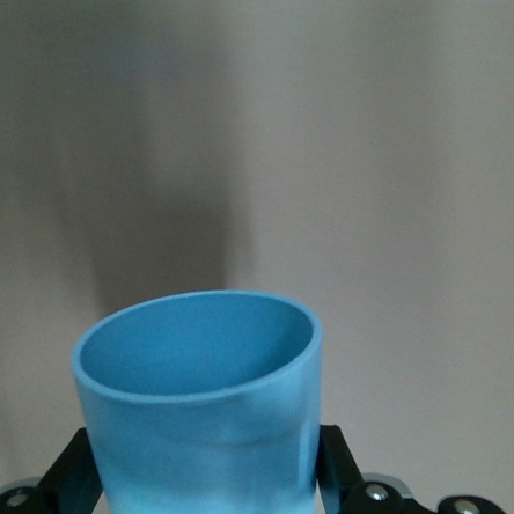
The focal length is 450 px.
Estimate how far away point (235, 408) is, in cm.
11.6
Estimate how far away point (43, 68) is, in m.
0.22
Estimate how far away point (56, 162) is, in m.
0.23
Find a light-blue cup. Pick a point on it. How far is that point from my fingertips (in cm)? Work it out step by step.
Where the fingertips would meet: at (210, 442), depth ≈ 16.4 cm
Light-blue cup: at (199, 382), depth ≈ 18.1 cm
Ahead = object depth − fingertip depth = 18.1 − 16.4 = 1.7 cm
Right of the fingertips ≈ -0.6 cm
Down from the fingertips ≈ -1.8 cm
Total distance = √(ahead² + right² + down²) = √(1.7² + (-0.6)² + (-1.8)²) = 2.5 cm
